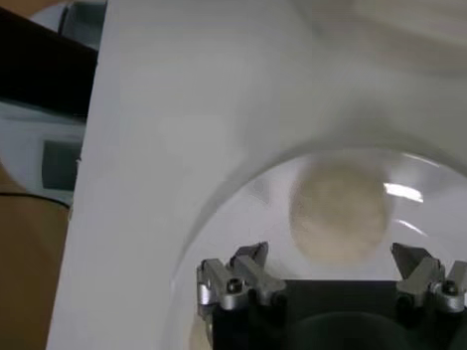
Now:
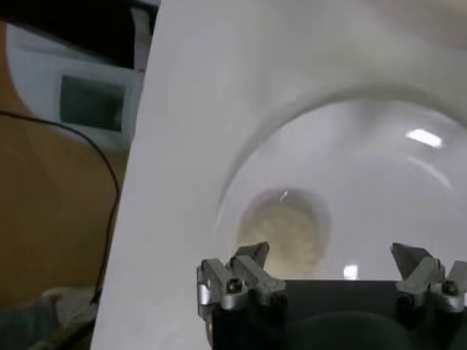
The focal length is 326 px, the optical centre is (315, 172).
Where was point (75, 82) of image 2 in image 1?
[57, 146]
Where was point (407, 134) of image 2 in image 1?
[385, 186]
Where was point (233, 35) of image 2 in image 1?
[176, 92]
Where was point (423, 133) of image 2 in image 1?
[404, 183]
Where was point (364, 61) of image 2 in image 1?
[326, 105]
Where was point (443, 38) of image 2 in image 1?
[415, 69]
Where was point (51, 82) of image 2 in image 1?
[33, 149]
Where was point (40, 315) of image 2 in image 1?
out of view
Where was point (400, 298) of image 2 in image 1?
on the gripper
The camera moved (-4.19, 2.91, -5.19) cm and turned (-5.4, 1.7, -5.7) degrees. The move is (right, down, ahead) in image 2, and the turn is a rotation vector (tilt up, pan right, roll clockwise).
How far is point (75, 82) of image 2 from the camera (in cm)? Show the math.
In image 1: (57, 146)
Lens distortion: small
Corrected for the turn = (57, 146) rotated by (5.4, -1.7, 5.7) degrees = (42, 87)
Shift in x = 42 − 75 = -33 px
Pixels from centre = 42 − 315 = -273 px
Depth = (focal length × move right − pixels from centre × move ahead) ÷ shift = (326 × (-4.19) − (-273) × (-5.19)) ÷ (-33) = (-1365.94 − 1416.87) ÷ (-33) = -2782.81 ÷ (-33) = 84.3 cm
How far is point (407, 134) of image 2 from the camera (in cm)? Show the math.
In image 1: (385, 186)
Lens distortion: small
Corrected for the turn = (385, 186) rotated by (5.4, -1.7, 5.7) degrees = (375, 162)
Shift in x = 375 − 407 = -32 px
Pixels from centre = 375 − 315 = 60 px
Depth = (focal length × move right − pixels from centre × move ahead) ÷ shift = (326 × (-4.19) − 60 × (-5.19)) ÷ (-32) = (-1365.94 − (-311.4)) ÷ (-32) = -1054.54 ÷ (-32) = 33.0 cm
